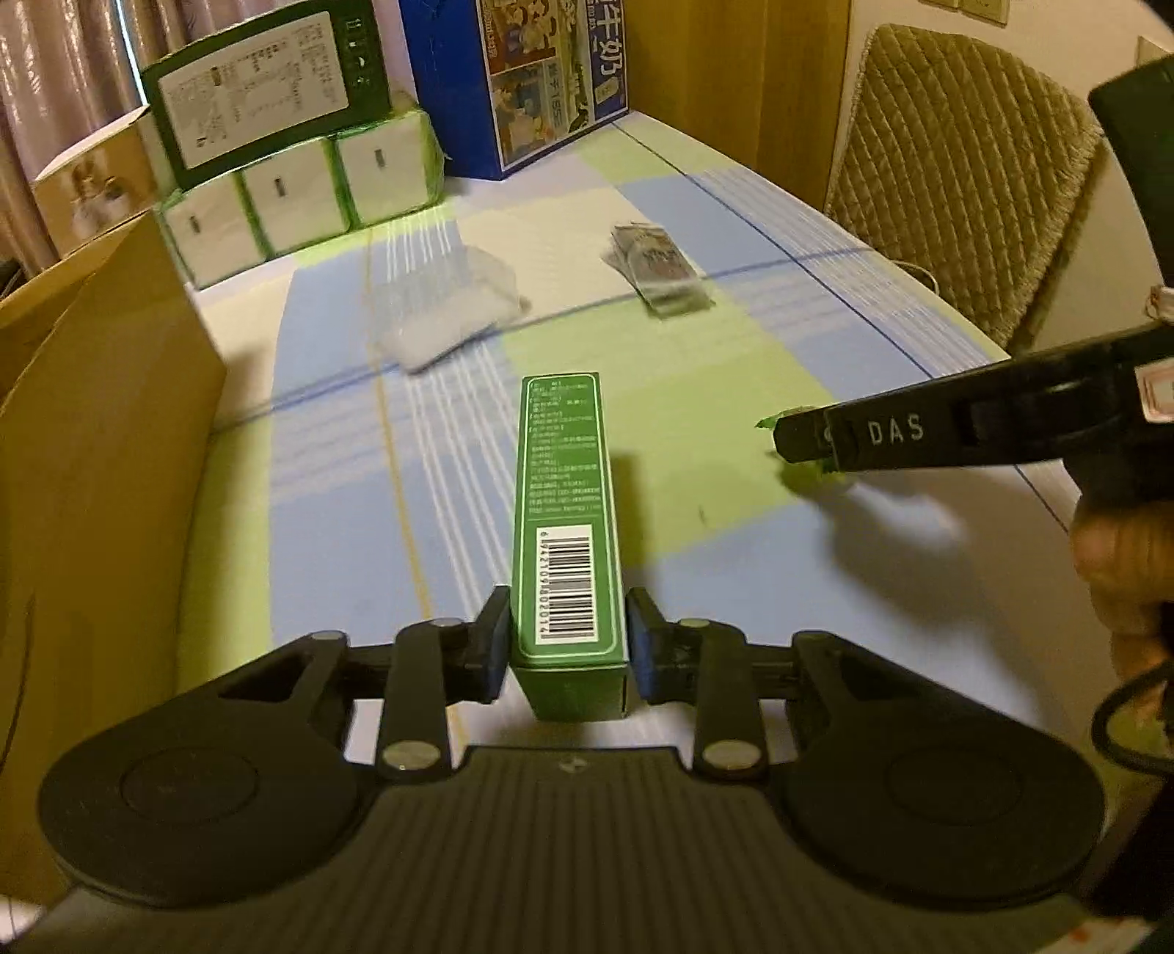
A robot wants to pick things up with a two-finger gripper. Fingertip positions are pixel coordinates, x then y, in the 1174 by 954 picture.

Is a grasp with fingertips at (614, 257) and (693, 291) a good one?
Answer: No

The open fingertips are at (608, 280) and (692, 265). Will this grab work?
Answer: Yes

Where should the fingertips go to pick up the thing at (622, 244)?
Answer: [[605, 276], [697, 267]]

